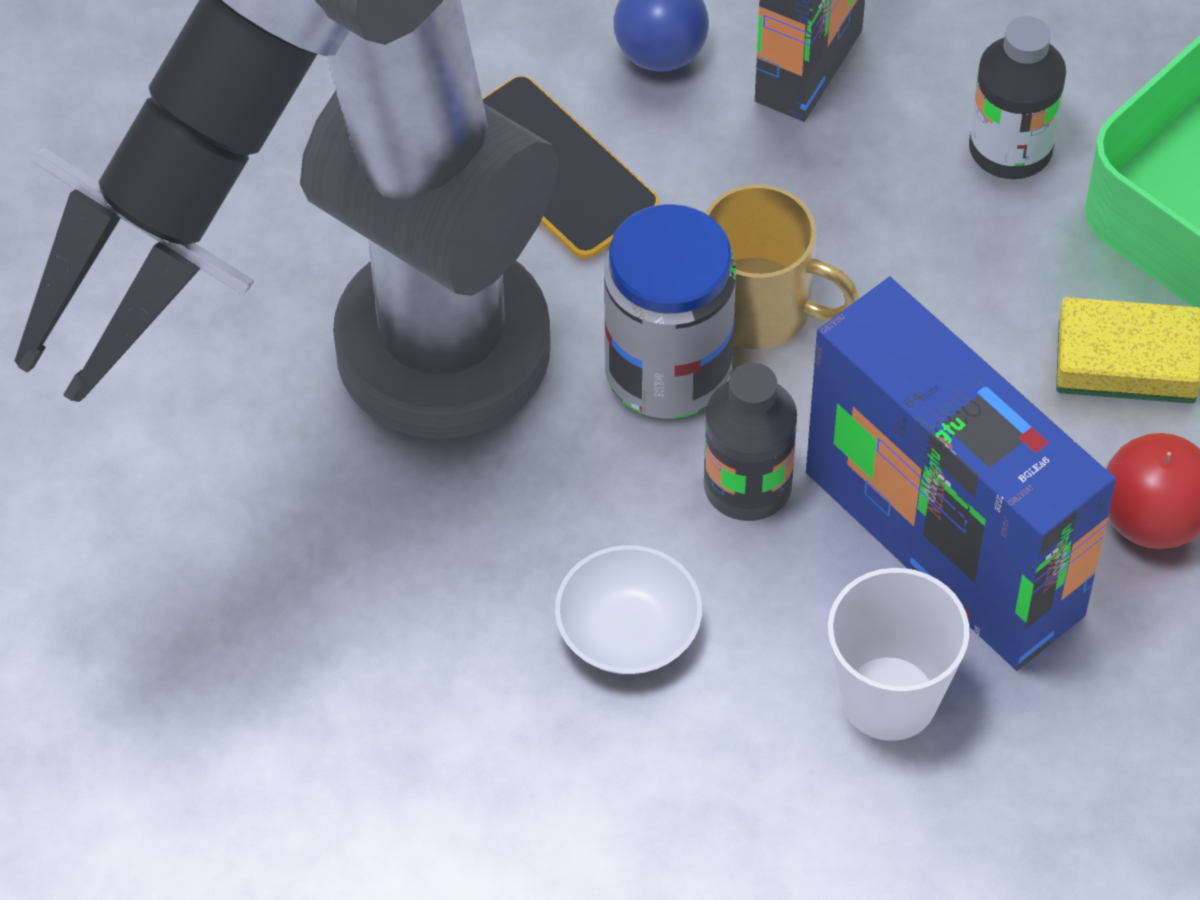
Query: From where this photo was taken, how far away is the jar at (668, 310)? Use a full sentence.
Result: Seen from the camera, the jar at (668, 310) lies at a depth of 2.20 m.
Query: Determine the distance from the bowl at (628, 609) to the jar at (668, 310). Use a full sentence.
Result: A straight line from the bowl at (628, 609) to the jar at (668, 310) would be 0.19 m long.
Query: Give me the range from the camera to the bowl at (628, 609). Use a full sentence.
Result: The distance from the camera to the bowl at (628, 609) is 2.23 m.
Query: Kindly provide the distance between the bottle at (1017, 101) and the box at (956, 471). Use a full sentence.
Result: The straight-line distance between the bottle at (1017, 101) and the box at (956, 471) is 0.34 m.
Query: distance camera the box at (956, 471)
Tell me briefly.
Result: The box at (956, 471) is at a depth of 2.11 m.
